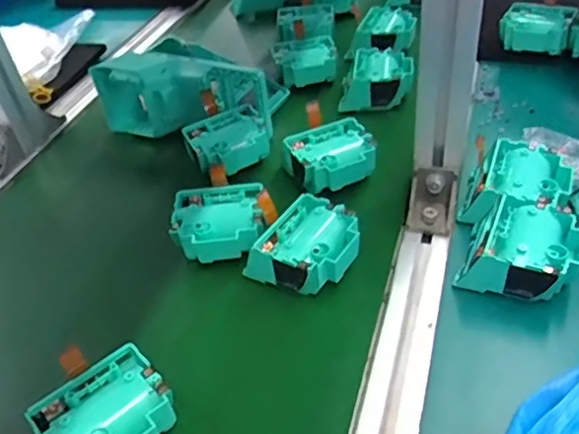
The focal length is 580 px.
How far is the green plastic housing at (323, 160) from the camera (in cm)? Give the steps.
Edges: (285, 170), (375, 141)
Real size ≈ 8.6 cm
Size in pixels = √((375 - 285)² + (170 - 141)²) = 95 px
Depth = focal length · real size / size in pixels = 580 · 8.6 / 95 = 52.5 cm
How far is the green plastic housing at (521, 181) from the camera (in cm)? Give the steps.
Edges: (458, 210), (573, 183)
Real size ≈ 9.7 cm
Size in pixels = √((573 - 458)² + (210 - 183)²) = 118 px
Depth = focal length · real size / size in pixels = 580 · 9.7 / 118 = 47.7 cm
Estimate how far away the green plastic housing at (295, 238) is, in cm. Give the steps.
Edges: (263, 232), (356, 259)
Real size ≈ 7.5 cm
Size in pixels = √((356 - 263)² + (259 - 232)²) = 97 px
Depth = focal length · real size / size in pixels = 580 · 7.5 / 97 = 44.8 cm
